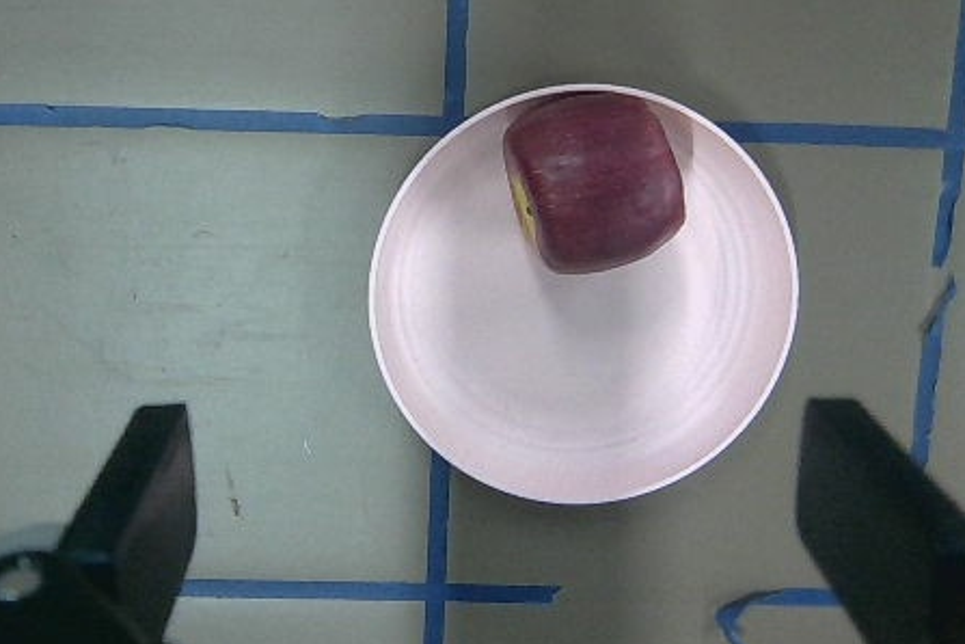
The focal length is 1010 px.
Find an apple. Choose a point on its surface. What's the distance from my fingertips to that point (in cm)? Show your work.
Where the fingertips would meet: at (494, 427), depth ≈ 15.9 cm
Apple: at (592, 169), depth ≈ 40.8 cm
Forward = object depth - fingertip depth = 40.8 - 15.9 = 24.9 cm
Right of the fingertips ≈ 5.8 cm
Down from the fingertips ≈ -4.4 cm
Distance = sqrt(forward^2 + right^2 + down^2) = sqrt(24.9^2 + 5.8^2 + (-4.4)^2) = 25.9 cm
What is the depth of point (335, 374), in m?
0.498
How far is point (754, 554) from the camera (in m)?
0.516
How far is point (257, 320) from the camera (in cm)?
49.3
